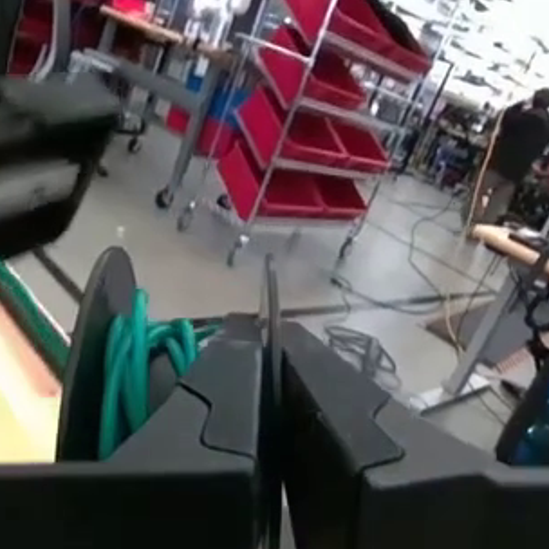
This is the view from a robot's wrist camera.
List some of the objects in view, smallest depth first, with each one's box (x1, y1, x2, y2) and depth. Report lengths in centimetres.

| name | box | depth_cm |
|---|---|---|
| red storage bin | [260, 25, 365, 108] | 311.9 |
| red storage bin | [237, 85, 347, 168] | 325.8 |
| red storage bin | [217, 141, 323, 220] | 333.4 |
| red storage bin | [166, 107, 235, 157] | 345.4 |
| red storage bin | [329, 119, 390, 173] | 365.7 |
| red storage bin | [316, 175, 367, 220] | 373.2 |

